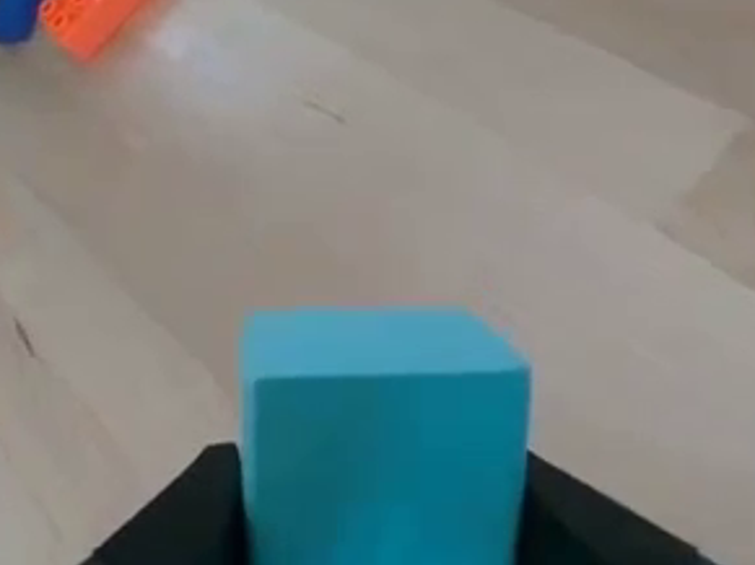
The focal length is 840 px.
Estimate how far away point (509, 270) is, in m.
0.289
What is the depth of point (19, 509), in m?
0.360
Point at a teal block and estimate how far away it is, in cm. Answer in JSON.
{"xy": [385, 387], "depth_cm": 8.4}
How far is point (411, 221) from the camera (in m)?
0.314
